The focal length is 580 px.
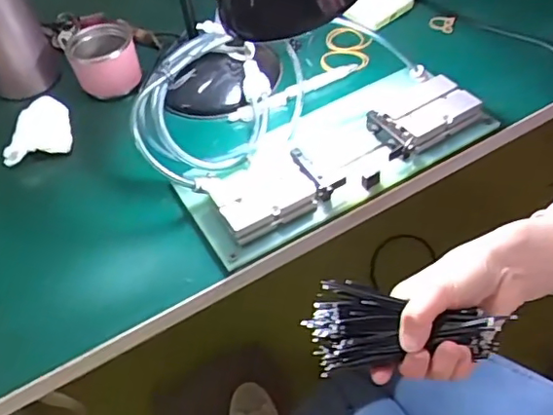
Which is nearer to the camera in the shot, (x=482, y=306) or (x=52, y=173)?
(x=482, y=306)

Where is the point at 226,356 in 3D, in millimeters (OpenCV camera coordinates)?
(-97, 288, 1134)

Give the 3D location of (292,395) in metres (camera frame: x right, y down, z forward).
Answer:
(0.032, 0.368, 1.146)

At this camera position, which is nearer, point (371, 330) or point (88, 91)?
point (371, 330)

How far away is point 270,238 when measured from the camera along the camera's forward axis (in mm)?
475

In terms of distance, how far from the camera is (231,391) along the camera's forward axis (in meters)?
1.126

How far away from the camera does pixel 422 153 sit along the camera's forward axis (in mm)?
515

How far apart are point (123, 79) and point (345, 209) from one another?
29.5 cm

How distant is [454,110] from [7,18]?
457 mm

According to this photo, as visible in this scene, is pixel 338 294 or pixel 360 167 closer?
pixel 338 294

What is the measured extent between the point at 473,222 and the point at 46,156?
1.047 metres

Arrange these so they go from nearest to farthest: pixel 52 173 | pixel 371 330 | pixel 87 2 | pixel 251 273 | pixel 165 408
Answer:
pixel 371 330 < pixel 251 273 < pixel 52 173 < pixel 87 2 < pixel 165 408

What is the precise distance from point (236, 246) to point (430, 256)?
97.2 cm

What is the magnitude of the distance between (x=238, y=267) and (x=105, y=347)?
0.116 meters

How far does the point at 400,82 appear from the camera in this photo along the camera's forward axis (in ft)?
1.926

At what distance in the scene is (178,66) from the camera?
52.7cm

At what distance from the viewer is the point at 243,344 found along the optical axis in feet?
3.765

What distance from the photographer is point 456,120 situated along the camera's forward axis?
0.515 m

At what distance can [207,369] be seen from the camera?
44.20 inches

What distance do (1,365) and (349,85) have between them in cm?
41.7

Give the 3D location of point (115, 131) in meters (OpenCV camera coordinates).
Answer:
(-0.164, -0.078, 0.596)

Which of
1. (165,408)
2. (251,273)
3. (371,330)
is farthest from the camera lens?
(165,408)

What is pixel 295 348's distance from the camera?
116.3 centimetres
